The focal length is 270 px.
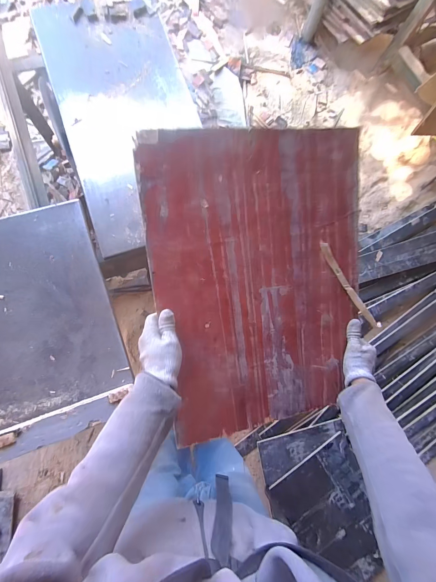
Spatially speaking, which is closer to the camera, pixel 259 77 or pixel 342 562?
pixel 342 562

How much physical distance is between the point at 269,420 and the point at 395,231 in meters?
1.566

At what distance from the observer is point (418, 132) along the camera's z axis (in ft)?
4.745

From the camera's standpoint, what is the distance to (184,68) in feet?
5.252

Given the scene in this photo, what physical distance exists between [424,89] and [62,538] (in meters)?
2.098

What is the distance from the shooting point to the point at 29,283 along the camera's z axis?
0.681 m

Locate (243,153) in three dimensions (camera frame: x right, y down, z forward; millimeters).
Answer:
(47, -250, 482)

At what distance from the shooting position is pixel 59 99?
76.4cm

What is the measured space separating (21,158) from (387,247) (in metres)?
1.815

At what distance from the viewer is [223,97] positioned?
1.681 meters

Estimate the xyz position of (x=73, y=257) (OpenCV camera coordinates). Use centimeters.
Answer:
(-38.3, -8.9, 70.3)

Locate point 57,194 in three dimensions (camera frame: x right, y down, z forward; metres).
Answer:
(-0.748, -0.448, 1.234)

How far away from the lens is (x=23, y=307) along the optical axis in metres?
0.671

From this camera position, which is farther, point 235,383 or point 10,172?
point 10,172

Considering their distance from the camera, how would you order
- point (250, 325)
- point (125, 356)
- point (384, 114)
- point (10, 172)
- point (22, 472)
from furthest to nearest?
point (384, 114)
point (22, 472)
point (10, 172)
point (125, 356)
point (250, 325)

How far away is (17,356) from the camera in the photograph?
0.641 metres

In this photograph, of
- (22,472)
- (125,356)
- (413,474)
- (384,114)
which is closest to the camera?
(413,474)

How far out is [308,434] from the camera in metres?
1.396

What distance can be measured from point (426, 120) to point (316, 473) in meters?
1.902

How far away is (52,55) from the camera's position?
0.788 meters

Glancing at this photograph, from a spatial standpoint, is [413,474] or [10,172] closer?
[413,474]

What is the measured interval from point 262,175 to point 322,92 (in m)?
1.769

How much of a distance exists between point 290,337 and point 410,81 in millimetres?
1929
